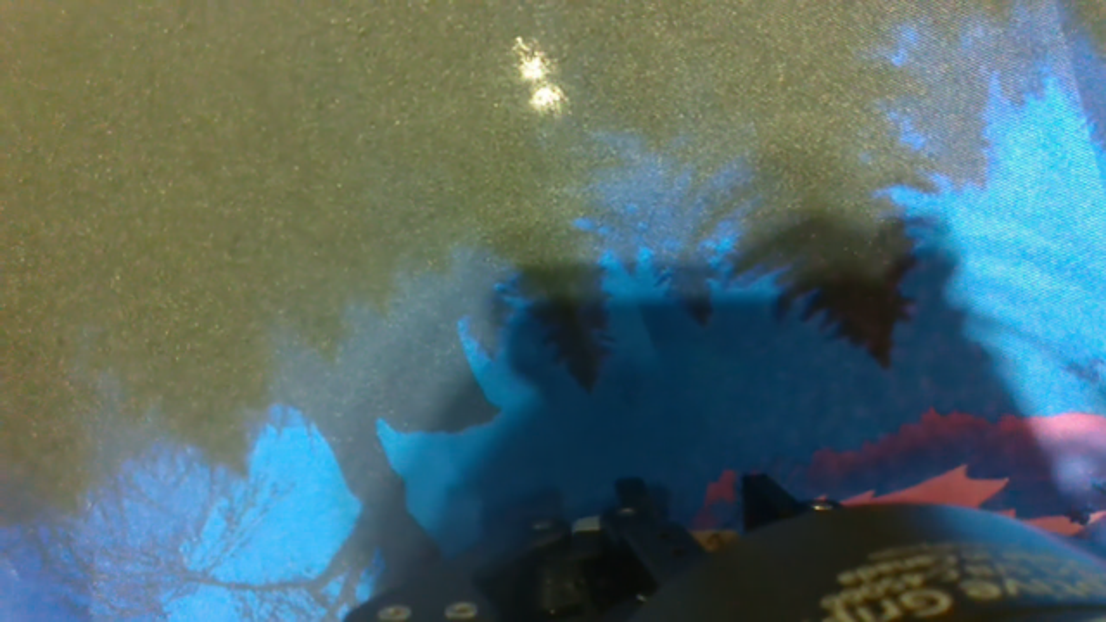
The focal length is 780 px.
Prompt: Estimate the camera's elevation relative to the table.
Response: 0.228 m

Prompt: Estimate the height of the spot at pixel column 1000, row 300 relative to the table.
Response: 0.000 m

